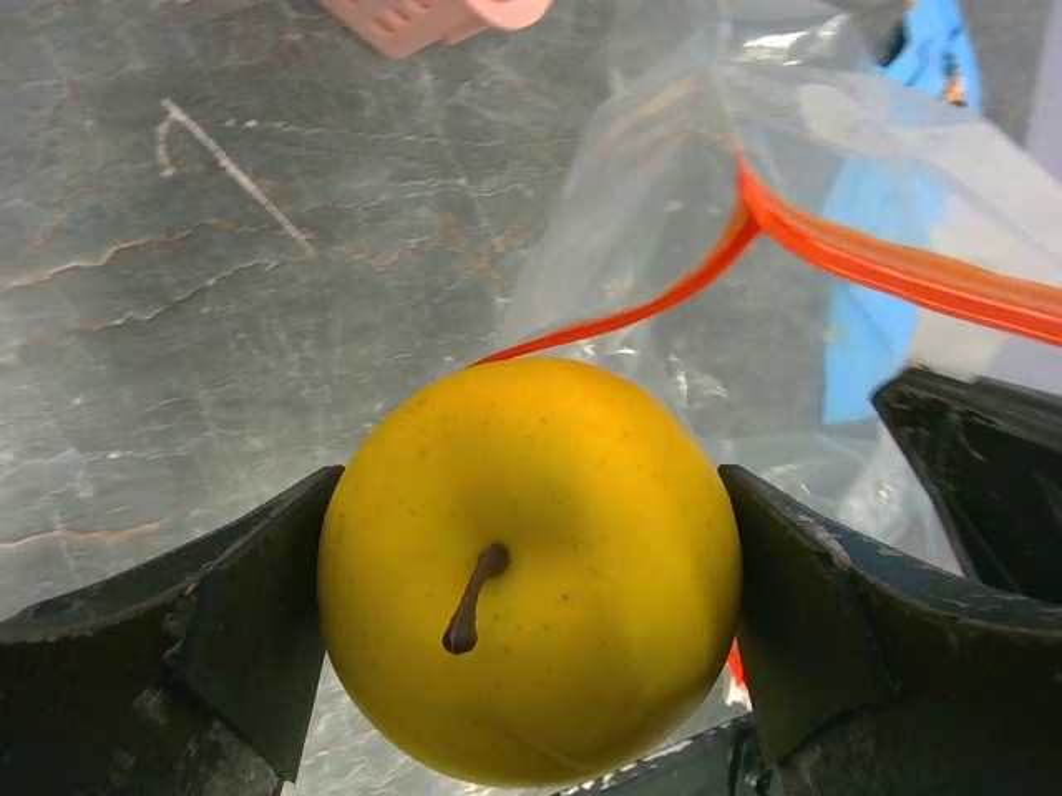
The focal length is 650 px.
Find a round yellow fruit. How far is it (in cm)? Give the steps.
Position in the image: (533, 493)
Endpoints: (319, 572), (739, 572)
Apparent size = 739 - 319 = 420 px
True size ≈ 7.1 cm
Depth = focal length · true size / apparent size = 650 · 7.1 / 420 = 11.0 cm
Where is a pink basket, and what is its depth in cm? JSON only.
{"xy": [400, 29], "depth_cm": 23.2}
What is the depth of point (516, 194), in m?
0.307
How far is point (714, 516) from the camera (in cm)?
10.9
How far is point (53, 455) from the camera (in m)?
0.215
